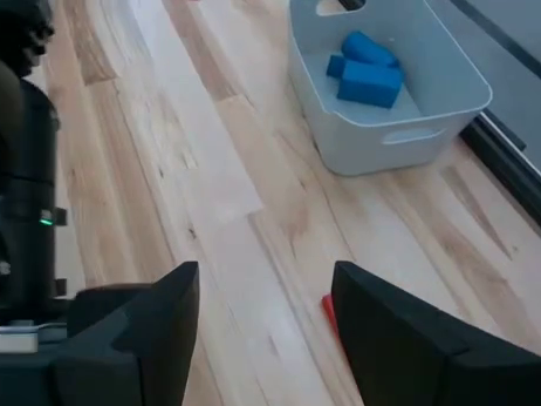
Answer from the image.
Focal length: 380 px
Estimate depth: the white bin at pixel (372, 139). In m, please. 0.321 m
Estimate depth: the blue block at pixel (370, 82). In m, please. 0.398 m
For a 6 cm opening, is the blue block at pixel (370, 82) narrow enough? yes
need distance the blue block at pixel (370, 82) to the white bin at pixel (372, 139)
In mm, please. 110 mm
